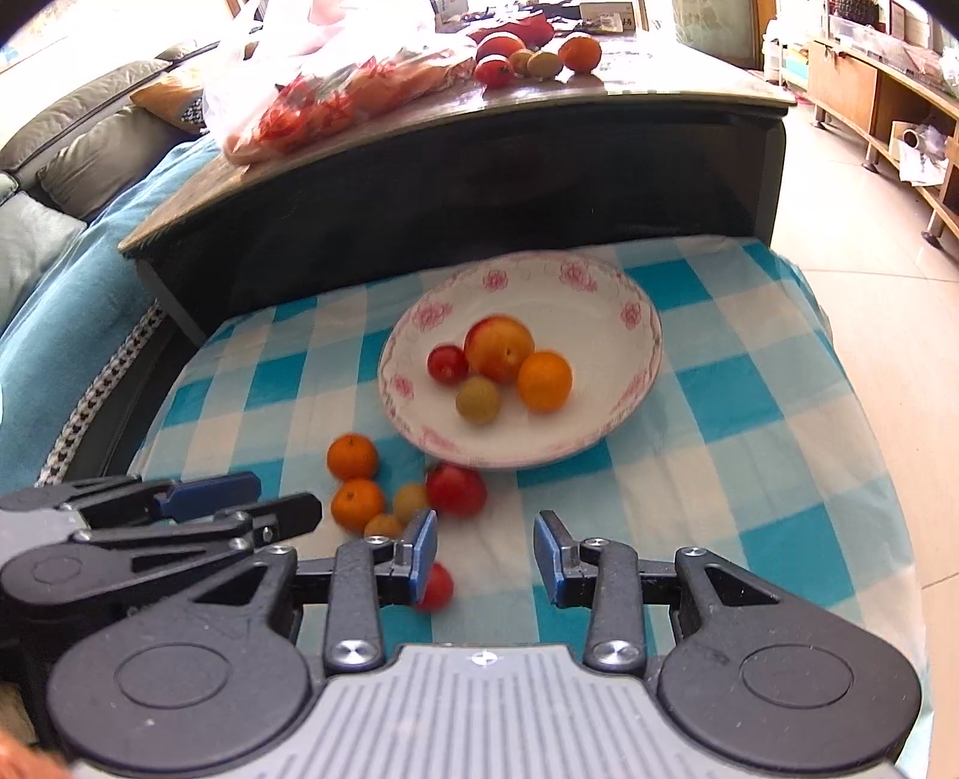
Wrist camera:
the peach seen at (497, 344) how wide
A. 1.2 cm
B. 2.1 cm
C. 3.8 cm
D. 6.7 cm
C
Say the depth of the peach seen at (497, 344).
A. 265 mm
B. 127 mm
A
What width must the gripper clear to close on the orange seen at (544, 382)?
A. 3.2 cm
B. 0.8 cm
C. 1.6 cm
A
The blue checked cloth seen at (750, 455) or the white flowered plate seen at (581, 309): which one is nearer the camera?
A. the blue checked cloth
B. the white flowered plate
A
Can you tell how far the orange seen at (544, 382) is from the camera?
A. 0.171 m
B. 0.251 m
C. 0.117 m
B
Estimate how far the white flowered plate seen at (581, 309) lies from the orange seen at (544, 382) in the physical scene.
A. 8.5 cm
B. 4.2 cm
A
